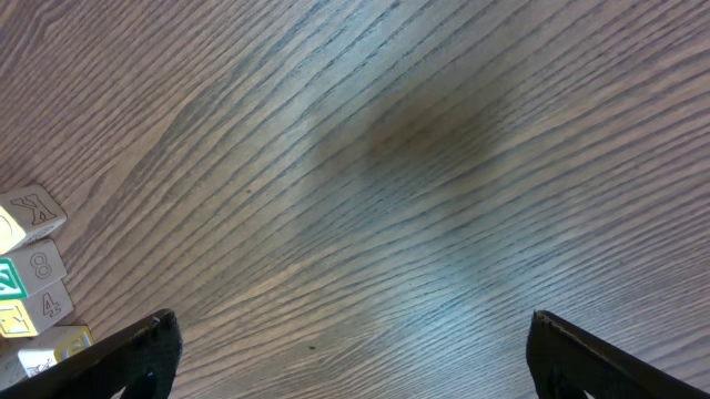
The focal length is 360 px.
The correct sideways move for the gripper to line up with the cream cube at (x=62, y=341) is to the left.
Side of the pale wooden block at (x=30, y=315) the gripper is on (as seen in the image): right
